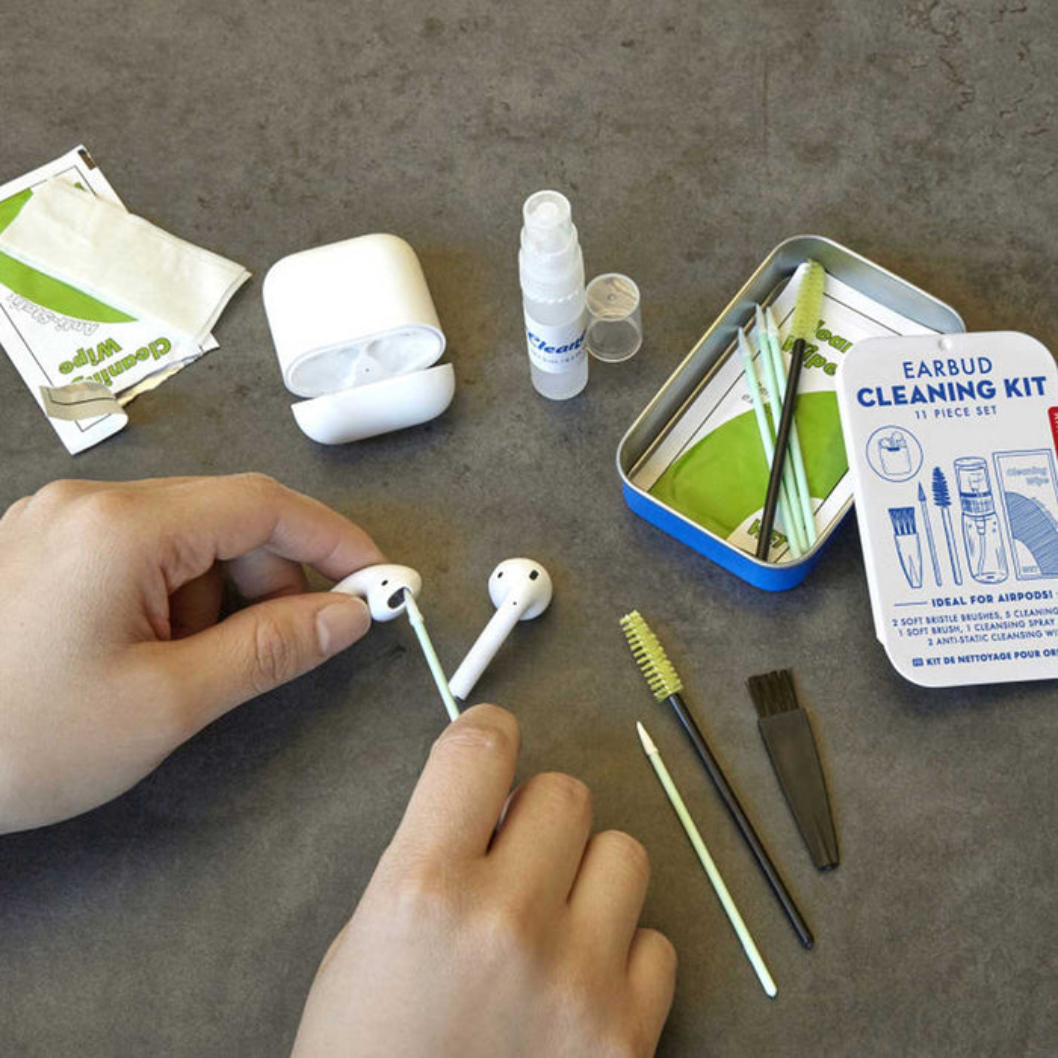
The range from the camera to the metal tin seen at (714, 360) is 48.9 cm.
The white airpods charging case seen at (357, 339) is approximately 4.4 cm in width.
At full length, the black brush seen at (730, 800) measures close to 9.6 cm.
A gripper closing on the metal tin seen at (714, 360) needs an opening of about 5.6 cm.
